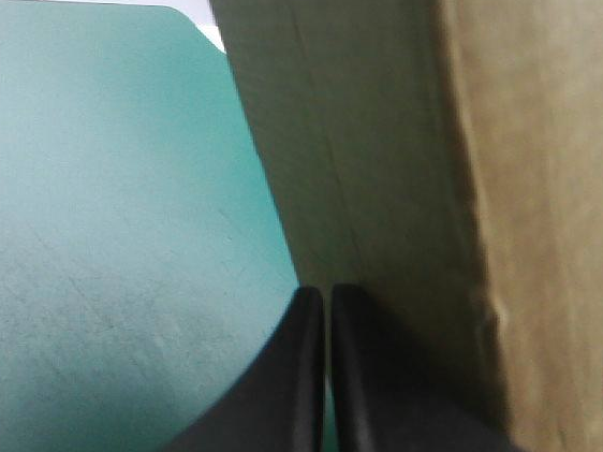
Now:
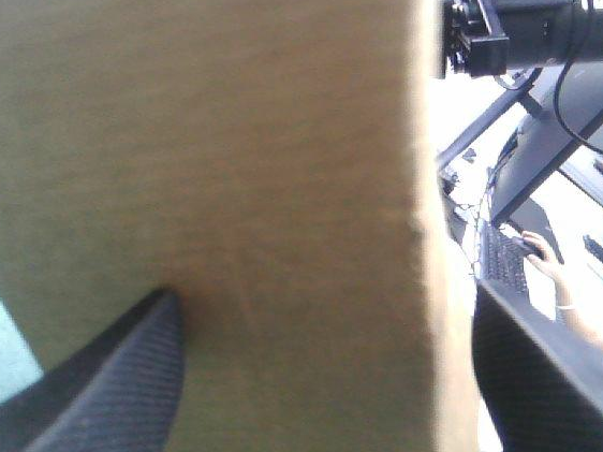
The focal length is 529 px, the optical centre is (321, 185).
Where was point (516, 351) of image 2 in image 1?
on the gripper
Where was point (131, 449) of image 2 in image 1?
on the gripper
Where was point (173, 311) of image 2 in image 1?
on the gripper
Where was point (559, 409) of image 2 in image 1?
on the gripper
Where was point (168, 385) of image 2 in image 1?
on the gripper
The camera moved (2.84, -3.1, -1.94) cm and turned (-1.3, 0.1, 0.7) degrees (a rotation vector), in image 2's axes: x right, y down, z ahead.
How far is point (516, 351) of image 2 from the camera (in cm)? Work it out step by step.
In image 1: it moves with the camera, so can't triangulate
Depth by eye ~ 9.6 cm
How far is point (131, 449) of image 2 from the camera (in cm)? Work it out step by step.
In image 1: it moves with the camera, so can't triangulate
Depth by eye ~ 9.2 cm
